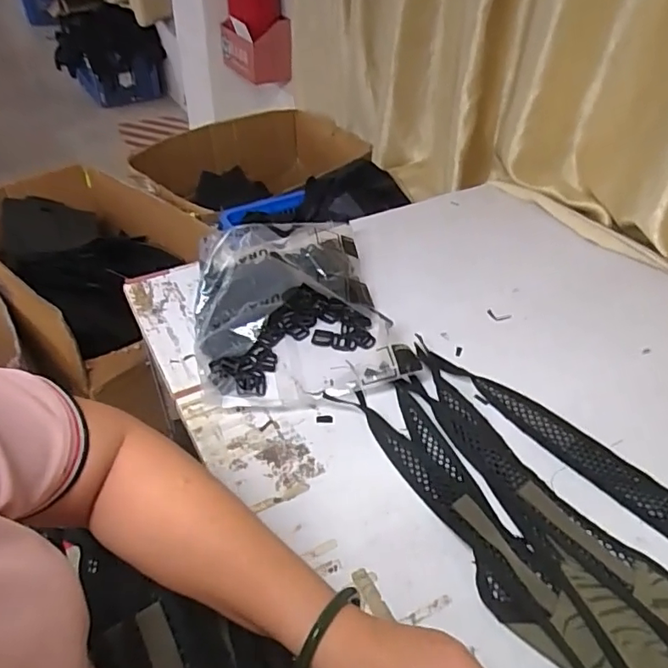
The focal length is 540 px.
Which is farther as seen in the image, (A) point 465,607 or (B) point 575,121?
(B) point 575,121

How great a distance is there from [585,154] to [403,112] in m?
0.529

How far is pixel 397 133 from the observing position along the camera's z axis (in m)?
1.407

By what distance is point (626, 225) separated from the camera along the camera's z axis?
2.958 ft

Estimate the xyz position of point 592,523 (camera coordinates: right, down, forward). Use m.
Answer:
(0.259, 0.190, 0.538)

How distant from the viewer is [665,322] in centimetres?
76.8

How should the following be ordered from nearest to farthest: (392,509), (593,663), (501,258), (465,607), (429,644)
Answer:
(429,644) → (593,663) → (465,607) → (392,509) → (501,258)

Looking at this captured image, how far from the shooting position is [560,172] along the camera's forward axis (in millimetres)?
1043

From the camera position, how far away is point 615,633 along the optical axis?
0.451 metres

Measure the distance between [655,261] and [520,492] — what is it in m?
0.537

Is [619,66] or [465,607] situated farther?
[619,66]

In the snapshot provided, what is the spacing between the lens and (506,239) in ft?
2.990

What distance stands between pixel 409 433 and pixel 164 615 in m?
0.313

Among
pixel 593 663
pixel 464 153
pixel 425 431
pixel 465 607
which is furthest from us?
pixel 464 153

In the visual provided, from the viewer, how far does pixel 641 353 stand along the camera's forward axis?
730 millimetres

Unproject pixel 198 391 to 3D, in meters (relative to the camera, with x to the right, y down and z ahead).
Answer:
(-0.164, 0.070, 0.651)

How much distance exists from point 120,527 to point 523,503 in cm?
39.2

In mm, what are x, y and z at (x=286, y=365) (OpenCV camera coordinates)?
(-63, 42, 701)

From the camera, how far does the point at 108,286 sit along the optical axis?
51.44 inches

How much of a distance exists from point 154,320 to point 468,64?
2.858 feet

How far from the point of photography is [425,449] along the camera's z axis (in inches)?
23.69

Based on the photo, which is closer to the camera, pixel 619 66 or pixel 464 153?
pixel 619 66

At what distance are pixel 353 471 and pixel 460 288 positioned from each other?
364mm
